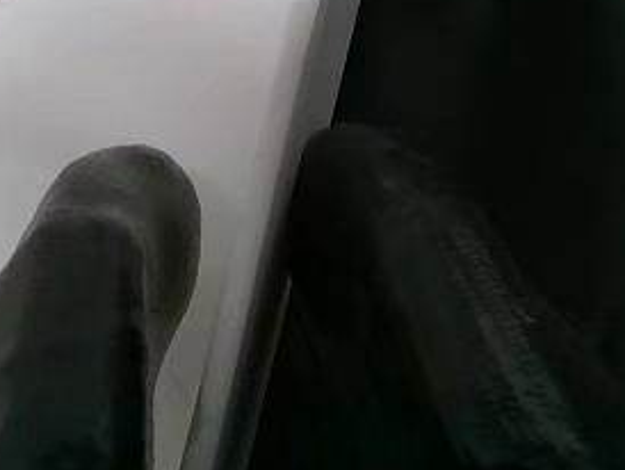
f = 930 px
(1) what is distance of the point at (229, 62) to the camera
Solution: 12.6 cm
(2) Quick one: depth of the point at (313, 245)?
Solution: 8.6 cm
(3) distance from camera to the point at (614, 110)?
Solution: 12.5 cm
